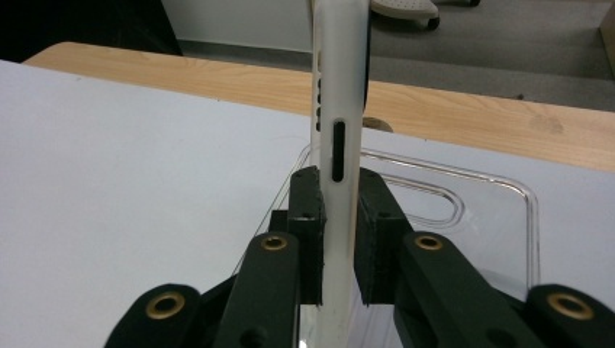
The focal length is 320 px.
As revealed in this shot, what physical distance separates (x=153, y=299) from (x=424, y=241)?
0.057 meters

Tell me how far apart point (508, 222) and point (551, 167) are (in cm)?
6.1

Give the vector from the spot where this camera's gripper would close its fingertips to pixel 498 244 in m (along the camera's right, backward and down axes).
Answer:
(0.106, -0.075, 0.036)

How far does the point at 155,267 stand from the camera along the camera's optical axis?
0.670ft

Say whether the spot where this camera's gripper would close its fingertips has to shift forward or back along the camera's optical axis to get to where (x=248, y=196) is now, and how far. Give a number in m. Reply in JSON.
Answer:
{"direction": "forward", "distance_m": 0.121}

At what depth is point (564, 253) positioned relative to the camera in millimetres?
179

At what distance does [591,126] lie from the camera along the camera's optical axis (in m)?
0.264

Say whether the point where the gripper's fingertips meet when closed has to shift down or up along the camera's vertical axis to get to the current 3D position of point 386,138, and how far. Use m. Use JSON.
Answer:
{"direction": "up", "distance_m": 0.035}

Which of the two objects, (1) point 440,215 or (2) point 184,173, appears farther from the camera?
(2) point 184,173

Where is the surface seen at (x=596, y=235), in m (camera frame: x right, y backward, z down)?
(0.170, -0.184, 0.036)

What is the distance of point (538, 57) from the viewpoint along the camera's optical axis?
130.1 centimetres

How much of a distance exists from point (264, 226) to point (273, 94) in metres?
0.184

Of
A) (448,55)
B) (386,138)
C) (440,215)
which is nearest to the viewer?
(440,215)

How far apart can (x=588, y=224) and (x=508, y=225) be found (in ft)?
0.147

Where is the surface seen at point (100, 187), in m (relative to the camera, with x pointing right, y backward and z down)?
(-0.170, -0.259, 0.012)

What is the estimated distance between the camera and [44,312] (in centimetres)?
19.3

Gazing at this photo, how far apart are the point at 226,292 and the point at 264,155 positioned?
0.651ft

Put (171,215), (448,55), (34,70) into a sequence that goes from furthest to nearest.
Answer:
(448,55) → (34,70) → (171,215)

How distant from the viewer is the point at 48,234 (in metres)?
0.233

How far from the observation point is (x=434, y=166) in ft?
0.759

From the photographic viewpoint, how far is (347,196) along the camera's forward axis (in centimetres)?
7.5

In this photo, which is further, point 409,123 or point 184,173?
point 409,123

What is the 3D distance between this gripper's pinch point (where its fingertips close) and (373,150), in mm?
146

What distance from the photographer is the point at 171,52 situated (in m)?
1.431

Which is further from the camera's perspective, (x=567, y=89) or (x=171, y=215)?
(x=567, y=89)

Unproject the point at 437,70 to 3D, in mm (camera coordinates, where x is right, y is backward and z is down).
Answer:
(555, -1332, -439)

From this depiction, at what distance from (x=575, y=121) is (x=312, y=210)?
306mm
